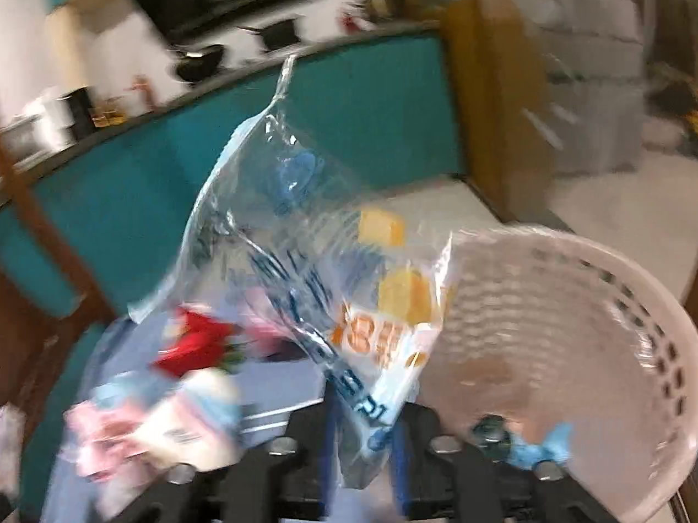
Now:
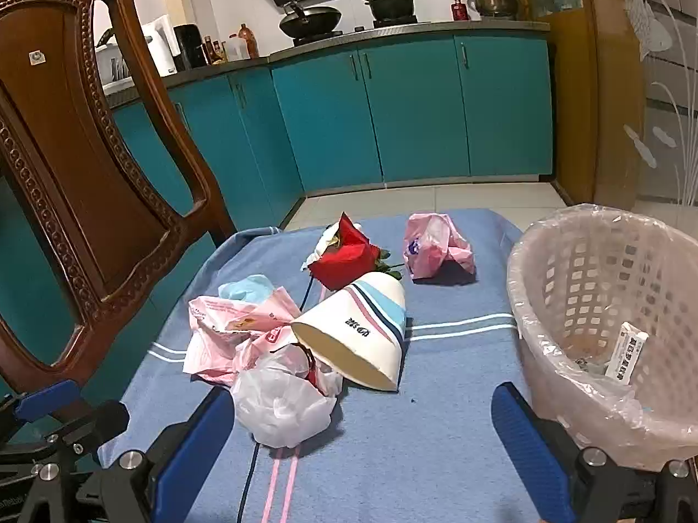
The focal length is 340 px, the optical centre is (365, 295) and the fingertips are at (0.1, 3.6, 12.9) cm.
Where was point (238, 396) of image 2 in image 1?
[99, 508]
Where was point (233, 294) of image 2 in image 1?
[103, 399]
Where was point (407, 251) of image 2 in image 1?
[256, 325]
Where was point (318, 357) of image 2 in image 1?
[156, 465]
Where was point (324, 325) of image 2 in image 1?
[152, 438]
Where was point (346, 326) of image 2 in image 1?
[169, 438]
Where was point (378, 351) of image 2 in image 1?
[203, 454]
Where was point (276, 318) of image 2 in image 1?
[131, 424]
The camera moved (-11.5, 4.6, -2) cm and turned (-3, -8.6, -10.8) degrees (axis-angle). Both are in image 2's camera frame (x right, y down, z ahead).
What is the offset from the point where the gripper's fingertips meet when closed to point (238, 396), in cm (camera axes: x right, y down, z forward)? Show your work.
In image 1: (99, 508)
Lens distortion: too large to triangulate
Estimated depth: about 22.6 cm
Right of the camera: about -9.2 cm
Down from the camera: about 7.2 cm
Offset = (right, down, depth) - fingertips = (-9.2, 7.2, 22.6) - (0.1, 3.6, 12.9) = (-9.3, 3.6, 9.7) cm
Between the fingers? no
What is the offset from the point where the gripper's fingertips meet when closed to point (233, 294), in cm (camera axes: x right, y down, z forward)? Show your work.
In image 1: (103, 399)
Lens distortion: too large to triangulate
Estimated depth: about 32.2 cm
Right of the camera: about -13.2 cm
Down from the camera: about -0.1 cm
Offset = (right, down, depth) - fingertips = (-13.2, -0.1, 32.2) - (0.1, 3.6, 12.9) = (-13.3, -3.7, 19.3) cm
Between the fingers? no
